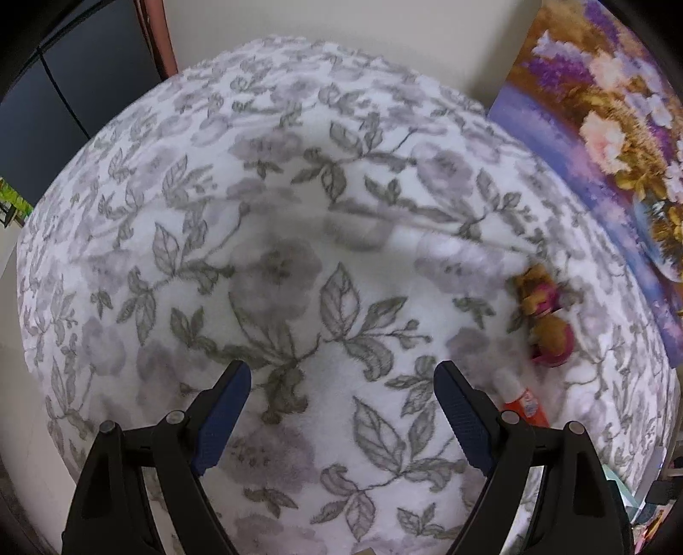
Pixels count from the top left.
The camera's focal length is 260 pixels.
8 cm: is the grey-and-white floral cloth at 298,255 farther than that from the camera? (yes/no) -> yes
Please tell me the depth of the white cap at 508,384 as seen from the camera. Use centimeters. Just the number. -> 14.4
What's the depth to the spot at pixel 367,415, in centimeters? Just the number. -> 15.0
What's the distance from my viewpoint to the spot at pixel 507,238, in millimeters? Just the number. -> 194
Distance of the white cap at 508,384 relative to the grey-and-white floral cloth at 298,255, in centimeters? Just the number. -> 17.1
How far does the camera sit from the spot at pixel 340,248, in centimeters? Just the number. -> 18.3
